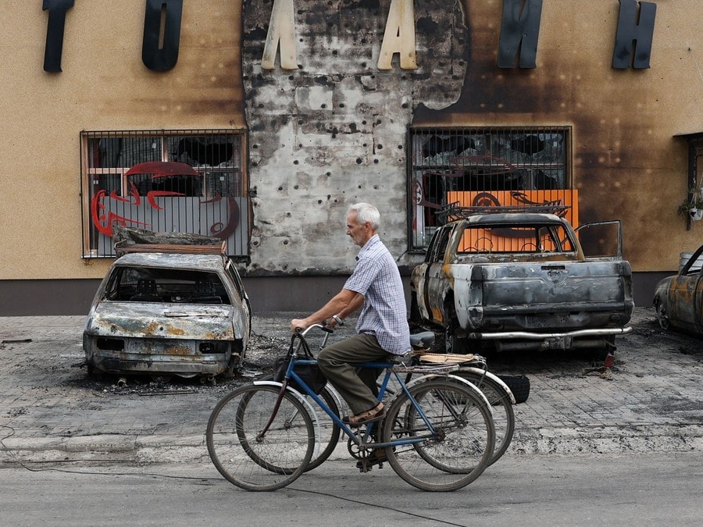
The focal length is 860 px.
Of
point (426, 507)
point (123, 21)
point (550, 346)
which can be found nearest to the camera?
point (426, 507)

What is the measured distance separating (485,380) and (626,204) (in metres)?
10.5

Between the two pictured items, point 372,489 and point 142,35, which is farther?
point 142,35

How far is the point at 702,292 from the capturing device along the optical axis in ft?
35.8

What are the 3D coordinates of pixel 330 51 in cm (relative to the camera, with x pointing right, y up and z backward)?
(-37, 371, -1509)

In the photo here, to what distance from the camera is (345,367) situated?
17.9ft

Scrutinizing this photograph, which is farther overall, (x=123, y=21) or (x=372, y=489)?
(x=123, y=21)

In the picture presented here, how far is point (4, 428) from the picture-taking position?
7.35 m

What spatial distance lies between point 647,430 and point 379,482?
8.23 ft

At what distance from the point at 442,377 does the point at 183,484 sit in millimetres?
1909

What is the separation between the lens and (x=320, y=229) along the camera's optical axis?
15.1 meters

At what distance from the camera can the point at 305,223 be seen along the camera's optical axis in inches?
596

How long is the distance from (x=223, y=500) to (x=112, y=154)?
1092cm

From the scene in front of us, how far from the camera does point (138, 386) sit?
9033mm

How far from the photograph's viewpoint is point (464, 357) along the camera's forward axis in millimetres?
5695

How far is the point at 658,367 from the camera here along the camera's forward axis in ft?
32.1

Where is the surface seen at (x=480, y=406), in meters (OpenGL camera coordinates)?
(0.83, -0.92, -5.49)

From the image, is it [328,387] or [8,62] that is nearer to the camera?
[328,387]

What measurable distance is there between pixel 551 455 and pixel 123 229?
6.62 m

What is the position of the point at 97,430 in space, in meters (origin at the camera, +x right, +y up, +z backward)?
(-2.09, -1.38, -7.20)

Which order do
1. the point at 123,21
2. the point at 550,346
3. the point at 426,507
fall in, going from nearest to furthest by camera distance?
the point at 426,507, the point at 550,346, the point at 123,21

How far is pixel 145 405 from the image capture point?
8205 millimetres

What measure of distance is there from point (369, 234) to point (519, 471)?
2.03 meters
